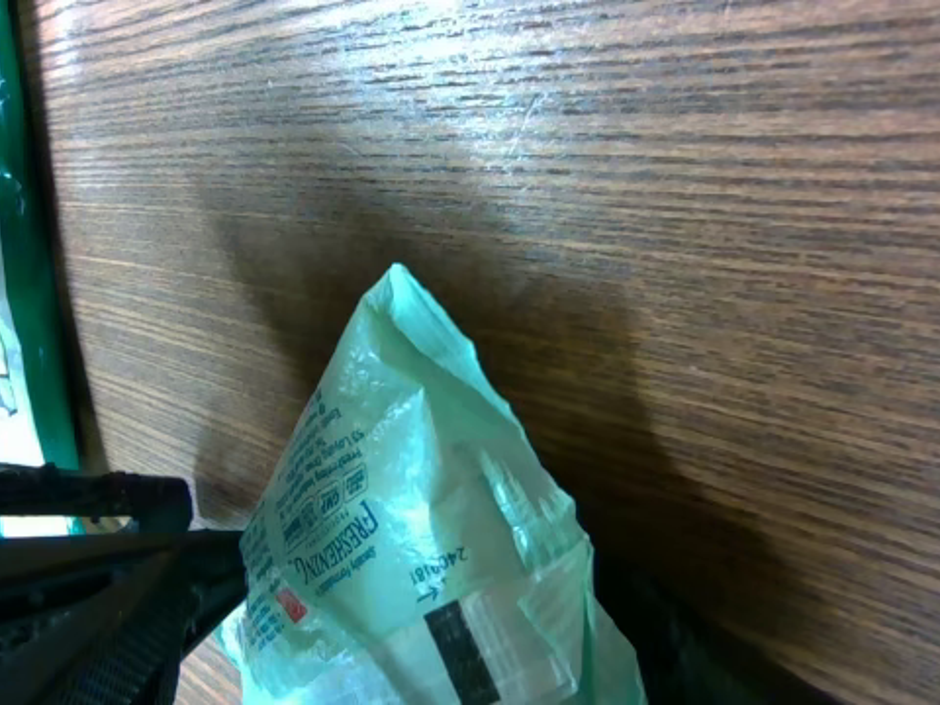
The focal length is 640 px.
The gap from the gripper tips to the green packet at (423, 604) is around 1.9 cm.
